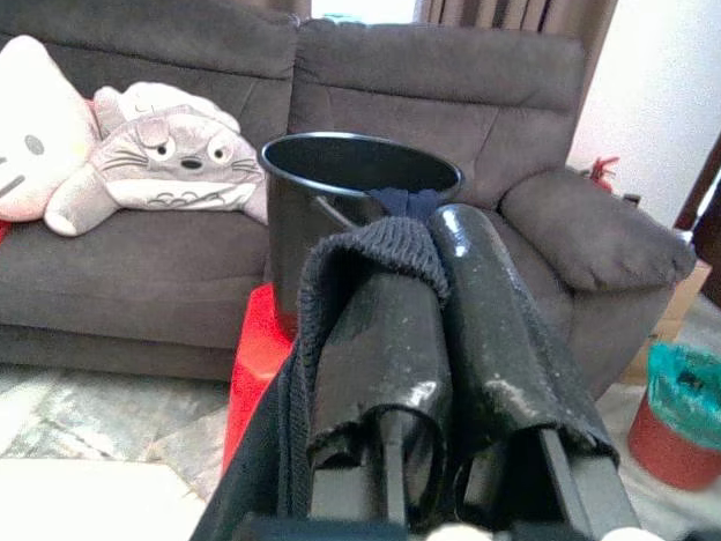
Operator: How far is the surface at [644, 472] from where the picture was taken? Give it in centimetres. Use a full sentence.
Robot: The surface at [644, 472] sits 111.3 centimetres from the camera.
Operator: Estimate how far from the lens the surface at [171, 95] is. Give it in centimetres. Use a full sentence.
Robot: Measured from the camera, the surface at [171, 95] is 109.2 centimetres away.
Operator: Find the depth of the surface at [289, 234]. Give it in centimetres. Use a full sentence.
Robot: From the lens, the surface at [289, 234] is about 61.4 centimetres away.
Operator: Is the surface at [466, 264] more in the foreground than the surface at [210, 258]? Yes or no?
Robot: yes
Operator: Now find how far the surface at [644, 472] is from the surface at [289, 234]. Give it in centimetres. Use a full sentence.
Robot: The 3D distance between the surface at [289, 234] and the surface at [644, 472] comes to 105.4 centimetres.
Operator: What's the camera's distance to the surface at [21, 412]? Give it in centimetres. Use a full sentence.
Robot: In this image, the depth of the surface at [21, 412] is roughly 105.8 centimetres.
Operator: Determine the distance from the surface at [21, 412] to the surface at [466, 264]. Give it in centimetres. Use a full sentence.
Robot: From the surface at [21, 412] to the surface at [466, 264] it is 129.6 centimetres.
